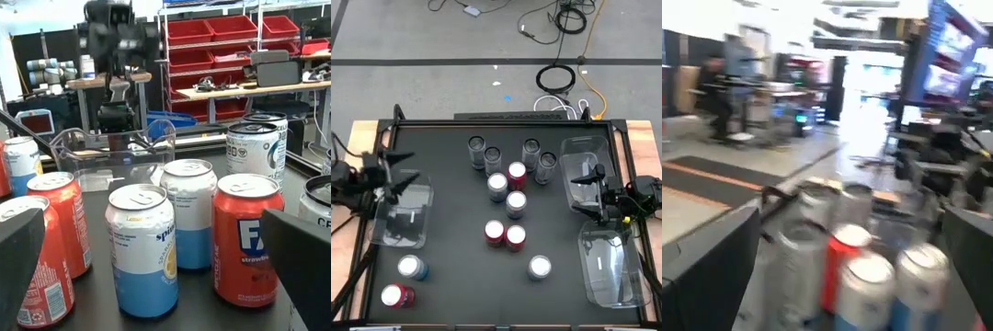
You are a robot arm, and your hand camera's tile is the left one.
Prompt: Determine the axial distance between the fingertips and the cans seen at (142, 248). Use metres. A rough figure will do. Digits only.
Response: 0.12

